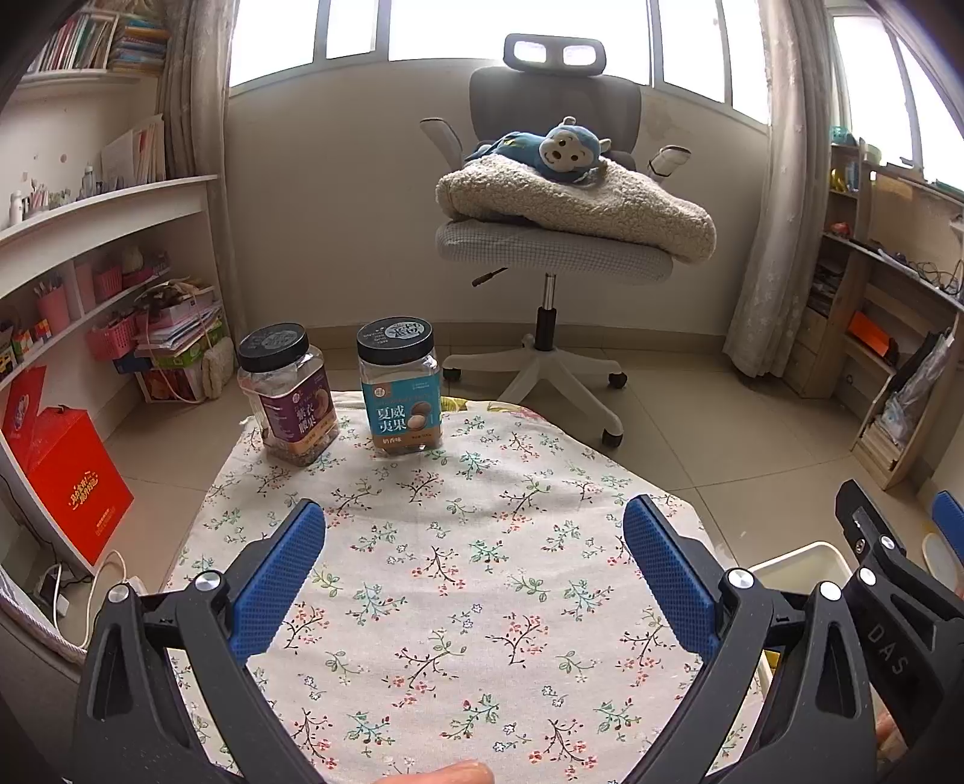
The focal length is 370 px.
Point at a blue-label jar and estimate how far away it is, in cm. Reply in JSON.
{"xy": [401, 386], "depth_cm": 42.3}
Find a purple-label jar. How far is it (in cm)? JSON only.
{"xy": [293, 395], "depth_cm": 40.4}
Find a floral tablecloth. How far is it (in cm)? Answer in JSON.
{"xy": [458, 543], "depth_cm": 37.0}
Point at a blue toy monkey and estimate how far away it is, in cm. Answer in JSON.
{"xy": [558, 148], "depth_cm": 57.1}
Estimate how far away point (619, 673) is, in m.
0.240
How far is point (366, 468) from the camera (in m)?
0.453
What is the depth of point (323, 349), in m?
1.335
